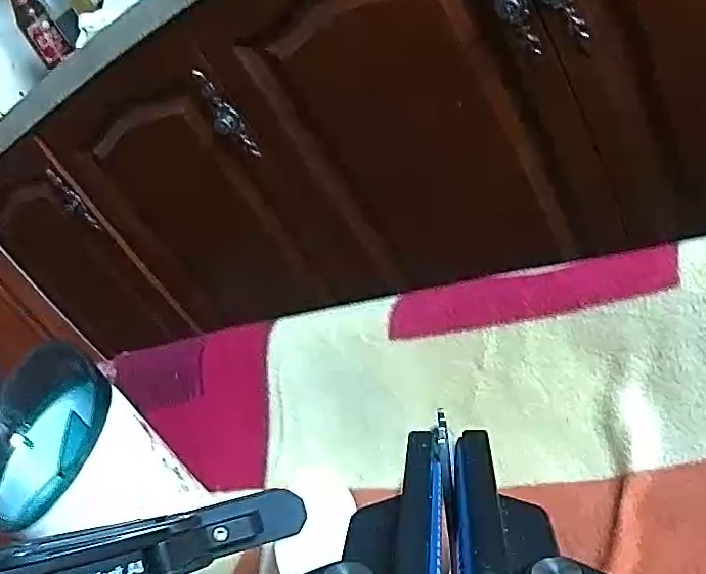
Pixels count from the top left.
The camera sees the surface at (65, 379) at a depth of 38.6cm.
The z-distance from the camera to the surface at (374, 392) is 35.9cm.
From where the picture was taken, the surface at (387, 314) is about 36.3cm away.
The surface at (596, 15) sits 56.4cm from the camera.
